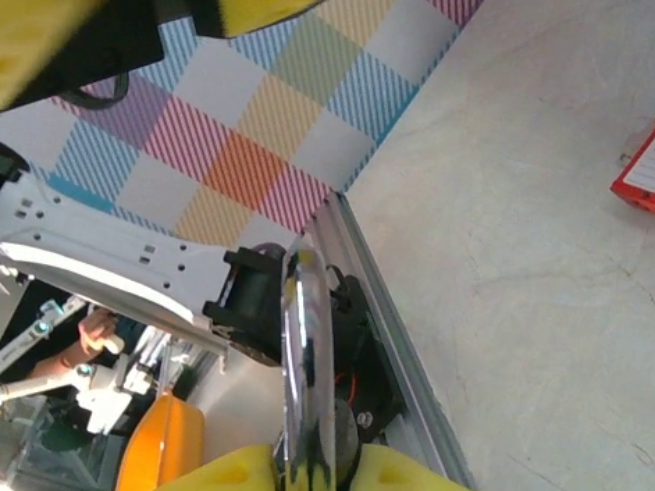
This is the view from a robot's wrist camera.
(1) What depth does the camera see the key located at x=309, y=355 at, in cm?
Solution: 7.7 cm
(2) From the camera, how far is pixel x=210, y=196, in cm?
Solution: 75.6 cm
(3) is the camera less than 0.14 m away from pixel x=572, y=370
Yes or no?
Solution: no
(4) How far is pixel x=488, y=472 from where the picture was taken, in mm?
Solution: 329 mm
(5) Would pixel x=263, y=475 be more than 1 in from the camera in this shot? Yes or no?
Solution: yes
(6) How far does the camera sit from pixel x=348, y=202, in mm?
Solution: 710 mm
